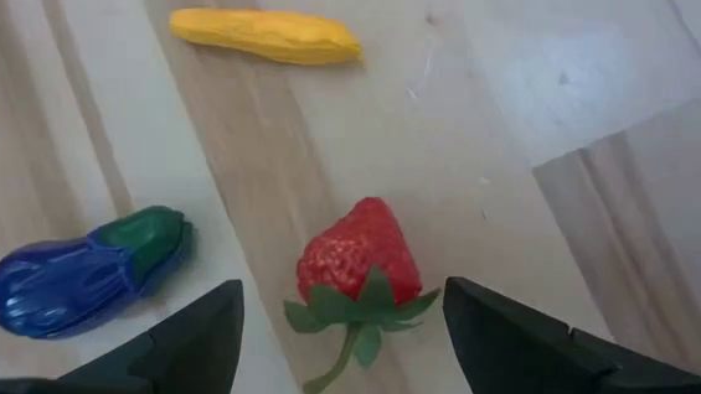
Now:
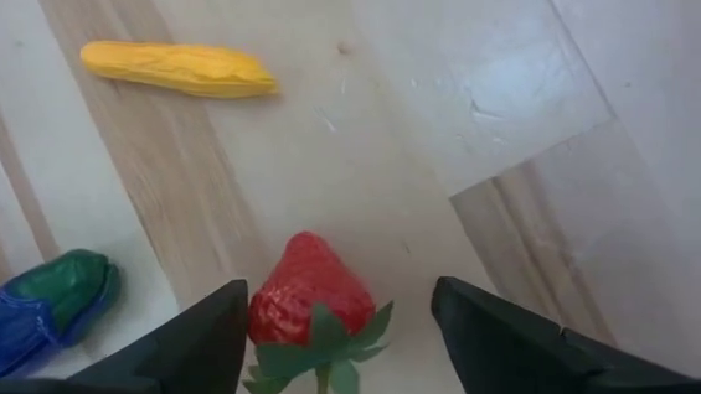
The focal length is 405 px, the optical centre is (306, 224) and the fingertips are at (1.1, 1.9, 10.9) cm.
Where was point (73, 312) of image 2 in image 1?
[152, 264]
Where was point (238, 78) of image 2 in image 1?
[331, 42]
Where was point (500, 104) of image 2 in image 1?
[593, 77]
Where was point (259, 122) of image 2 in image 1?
[341, 88]
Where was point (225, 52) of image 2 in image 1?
[315, 18]
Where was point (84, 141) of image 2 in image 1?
[166, 104]
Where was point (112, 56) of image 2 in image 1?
[203, 21]
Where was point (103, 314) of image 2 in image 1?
[176, 268]
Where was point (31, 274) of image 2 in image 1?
[116, 225]
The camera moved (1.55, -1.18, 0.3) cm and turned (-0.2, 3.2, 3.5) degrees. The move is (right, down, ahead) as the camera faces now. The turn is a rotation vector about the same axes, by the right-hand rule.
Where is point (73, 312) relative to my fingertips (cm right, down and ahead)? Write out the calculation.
In image 1: (152, 264)
Lens distortion: small
Without the rotation = (152, 264) rotated by (0.2, -3.2, -3.5) degrees = (128, 274)
Shift in x = 128 - 73 = 55 px
Pixels from centre = 128 - 306 = -178 px
Depth = (focal length × move right - pixels from centre × move ahead) / shift = (405 × 1.55 - (-178) × 0.3) / 55 = (627.75 - (-53.4)) / 55 = 681.15 / 55 = 12.4 cm
Right of the camera = (x - centre x) × depth / focal length = (73 - 306) × 12.4 / 405 = -7.1 cm
Down from the camera = (y - centre y) × depth / focal length = (312 - 224) × 12.4 / 405 = 2.7 cm
Offset = (right, down, depth) - fingertips = (-7.1, 2.7, 12.4) - (1.1, 1.9, 10.9) = (-8.2, 0.8, 1.5) cm
Between the fingers? no
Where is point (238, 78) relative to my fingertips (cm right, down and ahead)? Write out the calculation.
In image 1: (331, 42)
Lens distortion: small
Without the rotation = (331, 42) rotated by (0.2, -3.2, -3.5) degrees = (297, 40)
Shift in x = 297 - 238 = 59 px
Pixels from centre = 297 - 306 = -9 px
Depth = (focal length × move right - pixels from centre × move ahead) / shift = (405 × 1.55 - (-9) × 0.3) / 59 = (627.75 - (-2.7)) / 59 = 630.45 / 59 = 10.7 cm
Right of the camera = (x - centre x) × depth / focal length = (238 - 306) × 10.7 / 405 = -1.8 cm
Down from the camera = (y - centre y) × depth / focal length = (78 - 224) × 10.7 / 405 = -3.9 cm
Offset = (right, down, depth) - fingertips = (-1.8, -3.9, 10.7) - (1.1, 1.9, 10.9) = (-2.9, -5.8, -0.2) cm
Between the fingers? no
